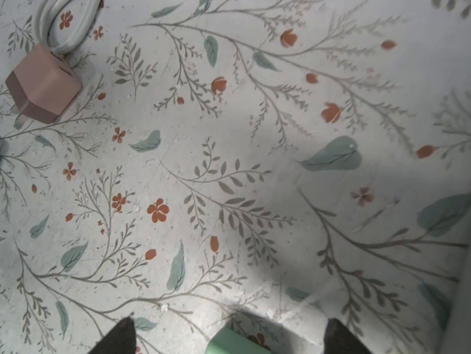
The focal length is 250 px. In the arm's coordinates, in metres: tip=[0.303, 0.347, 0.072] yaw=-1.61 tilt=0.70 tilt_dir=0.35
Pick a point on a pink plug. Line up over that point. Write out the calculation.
Pink plug: at (44, 86)
Spot straight below the gripper: (257, 296)
Error right in the image ~ -0.159 m
Error up in the image ~ 0.143 m
Image right, in the arm's axes = (cos(yaw), sin(yaw)) = (cos(-1.61), sin(-1.61)) = (-0.039, -0.999)
Image up, in the arm's axes = (-sin(yaw), cos(yaw)) = (0.999, -0.039)
Move = error right * image right + error up * image up = -0.159 * (-0.039, -0.999) + 0.143 * (0.999, -0.039) = (0.149, 0.153) m
Goal = tip + move = (0.303, 0.347) + (0.149, 0.153) = (0.452, 0.500) m
Length of the move = sqrt(0.149**2 + 0.153**2) = 0.214 m
Lined up before moving (within 0.02 m)? 0.214 >= 0.02, so no
